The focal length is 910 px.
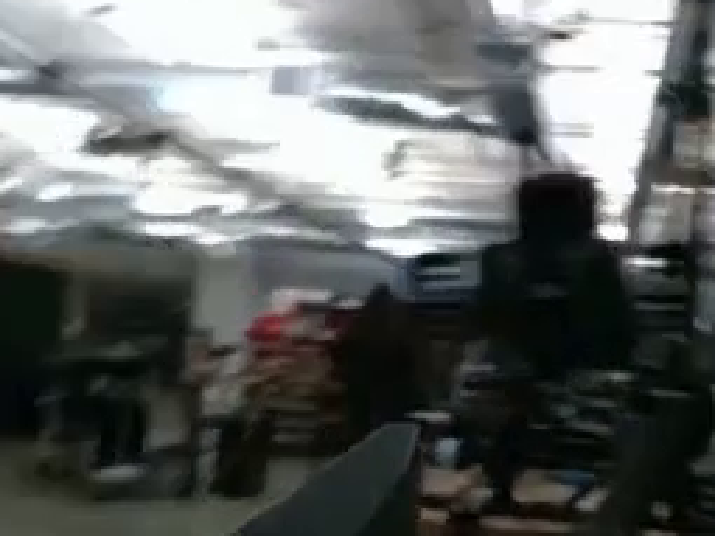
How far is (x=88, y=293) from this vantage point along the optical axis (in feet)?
17.37

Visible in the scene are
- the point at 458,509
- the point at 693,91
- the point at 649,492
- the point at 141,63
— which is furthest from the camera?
the point at 141,63

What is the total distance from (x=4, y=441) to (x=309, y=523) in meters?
5.47

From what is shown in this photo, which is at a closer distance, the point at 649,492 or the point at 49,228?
the point at 649,492

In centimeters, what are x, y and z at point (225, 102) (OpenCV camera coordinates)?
(-69.3, -89.9, 520.9)

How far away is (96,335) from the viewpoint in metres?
5.29

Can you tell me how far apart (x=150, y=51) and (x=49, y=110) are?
666 millimetres

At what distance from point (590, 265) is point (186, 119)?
4.93 meters

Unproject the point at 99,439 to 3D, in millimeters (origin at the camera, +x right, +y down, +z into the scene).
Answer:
(-1381, 942, 5219)

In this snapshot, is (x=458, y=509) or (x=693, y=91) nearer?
(x=458, y=509)

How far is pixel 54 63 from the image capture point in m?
5.15

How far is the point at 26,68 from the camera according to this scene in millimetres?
5161

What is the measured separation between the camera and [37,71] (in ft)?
17.02

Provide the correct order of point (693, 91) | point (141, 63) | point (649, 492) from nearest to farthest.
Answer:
point (649, 492) < point (693, 91) < point (141, 63)

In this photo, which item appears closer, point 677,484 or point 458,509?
point 677,484

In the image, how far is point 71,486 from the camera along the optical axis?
519.8 centimetres

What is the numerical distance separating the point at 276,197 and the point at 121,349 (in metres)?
1.20

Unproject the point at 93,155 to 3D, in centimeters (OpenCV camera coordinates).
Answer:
(-141.0, -60.7, 531.5)

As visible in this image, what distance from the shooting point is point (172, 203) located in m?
5.36

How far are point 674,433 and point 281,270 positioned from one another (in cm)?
461.9

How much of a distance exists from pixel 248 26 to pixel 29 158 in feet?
4.88

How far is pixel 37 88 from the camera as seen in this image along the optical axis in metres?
5.23

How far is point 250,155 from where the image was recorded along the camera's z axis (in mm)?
5388
